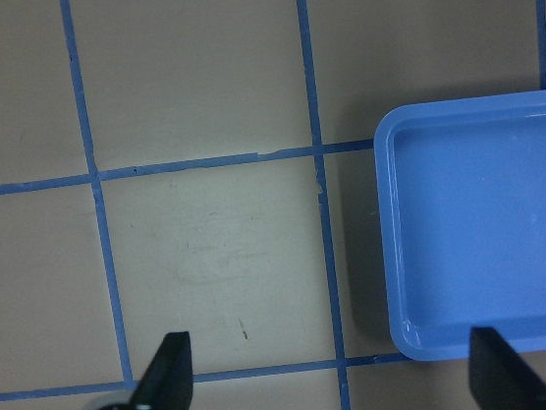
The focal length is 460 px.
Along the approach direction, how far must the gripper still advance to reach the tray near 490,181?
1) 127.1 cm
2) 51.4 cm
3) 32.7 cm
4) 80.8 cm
3
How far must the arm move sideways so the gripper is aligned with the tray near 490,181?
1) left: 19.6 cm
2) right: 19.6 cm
2
